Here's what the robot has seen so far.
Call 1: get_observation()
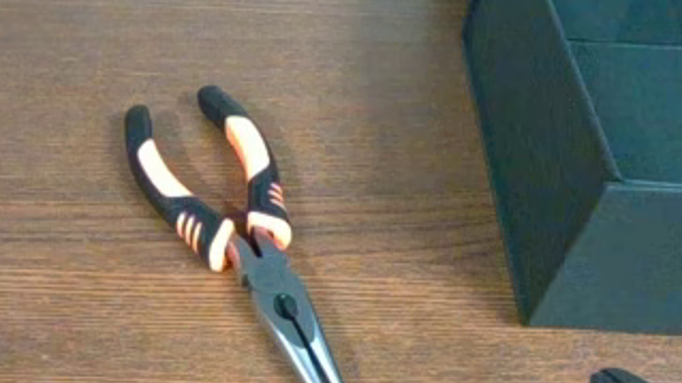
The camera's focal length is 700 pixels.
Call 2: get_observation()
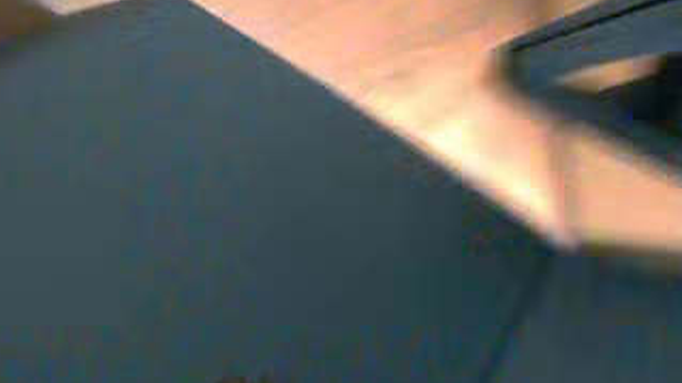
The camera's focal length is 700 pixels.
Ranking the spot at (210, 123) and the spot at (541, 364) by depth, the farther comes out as the spot at (210, 123).
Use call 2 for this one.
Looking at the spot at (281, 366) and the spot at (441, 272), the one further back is the spot at (441, 272).
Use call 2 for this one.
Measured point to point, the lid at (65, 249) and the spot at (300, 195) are eight centimetres apart.
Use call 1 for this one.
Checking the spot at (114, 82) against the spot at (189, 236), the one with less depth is the spot at (189, 236).
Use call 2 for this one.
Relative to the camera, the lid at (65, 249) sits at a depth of nineteen centimetres.
